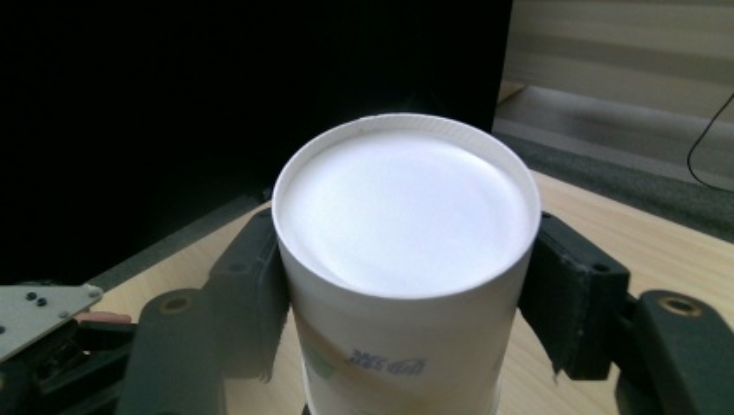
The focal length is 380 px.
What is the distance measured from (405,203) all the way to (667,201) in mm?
1720

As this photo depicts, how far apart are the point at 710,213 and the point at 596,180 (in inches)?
14.65

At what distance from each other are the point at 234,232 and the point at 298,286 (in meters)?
0.44

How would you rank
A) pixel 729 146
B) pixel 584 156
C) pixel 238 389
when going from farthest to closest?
pixel 584 156 > pixel 729 146 > pixel 238 389

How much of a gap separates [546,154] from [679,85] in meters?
0.54

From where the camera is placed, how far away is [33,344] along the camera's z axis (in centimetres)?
20.9

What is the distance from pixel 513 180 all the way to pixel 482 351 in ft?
0.12

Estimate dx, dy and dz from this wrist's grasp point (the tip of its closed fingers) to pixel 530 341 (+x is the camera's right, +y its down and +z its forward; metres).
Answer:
(0.129, 0.107, 0.202)

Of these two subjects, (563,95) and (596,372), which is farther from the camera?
(563,95)

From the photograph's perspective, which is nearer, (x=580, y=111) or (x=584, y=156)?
(x=584, y=156)

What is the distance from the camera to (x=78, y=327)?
0.26 meters

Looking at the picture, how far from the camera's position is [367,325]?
68 mm

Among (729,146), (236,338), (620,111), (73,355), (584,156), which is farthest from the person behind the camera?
(620,111)

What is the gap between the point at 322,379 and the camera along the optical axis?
8.8 centimetres

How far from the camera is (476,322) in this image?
7.0 cm

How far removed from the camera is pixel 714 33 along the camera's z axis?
1143mm

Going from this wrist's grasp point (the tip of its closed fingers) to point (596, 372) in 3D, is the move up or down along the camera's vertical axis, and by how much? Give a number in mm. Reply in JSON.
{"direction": "down", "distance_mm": 27}

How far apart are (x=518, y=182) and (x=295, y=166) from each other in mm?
49

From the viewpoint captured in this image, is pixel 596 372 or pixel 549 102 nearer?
pixel 596 372

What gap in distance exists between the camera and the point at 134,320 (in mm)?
396

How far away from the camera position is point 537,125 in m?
1.87

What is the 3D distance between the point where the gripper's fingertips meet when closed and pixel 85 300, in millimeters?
211

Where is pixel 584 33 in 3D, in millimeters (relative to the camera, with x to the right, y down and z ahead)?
(810, -644, 1386)

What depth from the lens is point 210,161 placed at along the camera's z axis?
2.509 ft

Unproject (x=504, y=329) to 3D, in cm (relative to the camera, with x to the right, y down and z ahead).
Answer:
(3.0, 2.6, 8.1)

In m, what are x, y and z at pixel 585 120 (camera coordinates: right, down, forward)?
(1.074, -0.425, 1.828)

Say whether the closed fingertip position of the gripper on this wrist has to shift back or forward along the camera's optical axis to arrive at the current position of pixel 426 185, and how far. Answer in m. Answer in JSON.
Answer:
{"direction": "back", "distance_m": 0.030}
